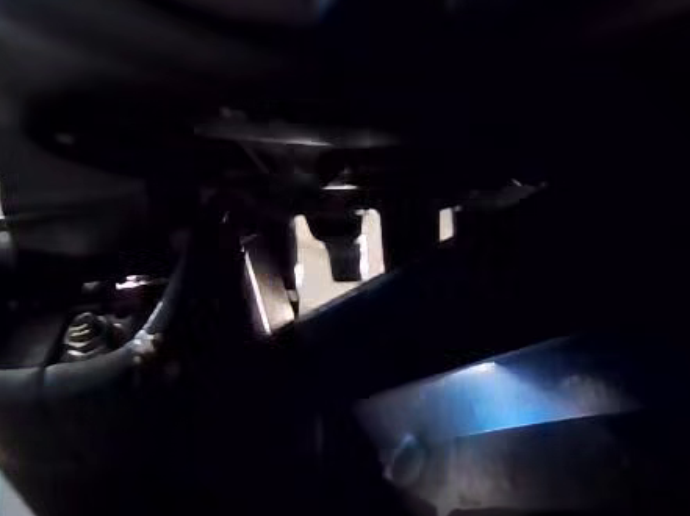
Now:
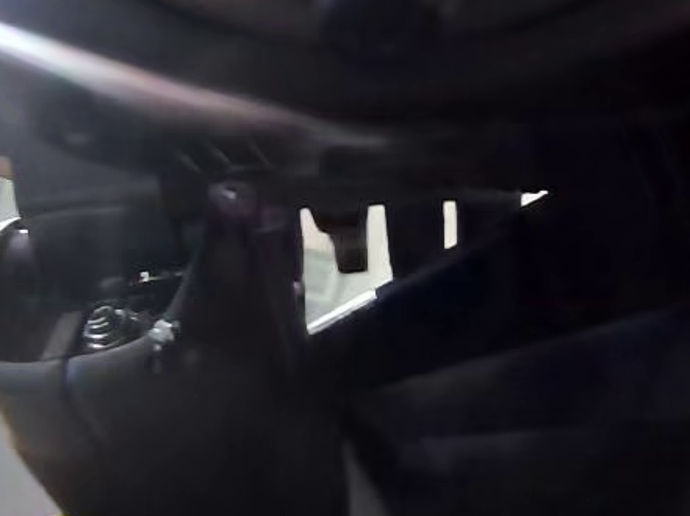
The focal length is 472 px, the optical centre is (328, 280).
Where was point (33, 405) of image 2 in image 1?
on the gripper
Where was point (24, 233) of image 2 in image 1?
on the gripper
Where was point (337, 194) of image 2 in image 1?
on the gripper
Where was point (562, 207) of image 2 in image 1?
on the gripper
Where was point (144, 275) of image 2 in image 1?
moved
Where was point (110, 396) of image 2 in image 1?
on the gripper
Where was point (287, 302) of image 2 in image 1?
on the gripper
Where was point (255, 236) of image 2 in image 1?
on the gripper
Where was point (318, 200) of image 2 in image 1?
on the gripper
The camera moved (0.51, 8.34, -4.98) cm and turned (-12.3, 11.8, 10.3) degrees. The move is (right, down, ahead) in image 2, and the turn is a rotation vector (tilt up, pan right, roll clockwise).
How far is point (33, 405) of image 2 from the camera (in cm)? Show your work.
Match in image 1: it moves with the camera, so can't triangulate
Depth: about 5.0 cm
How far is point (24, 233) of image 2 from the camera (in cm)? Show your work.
Match in image 1: it moves with the camera, so can't triangulate
Depth: about 6.2 cm
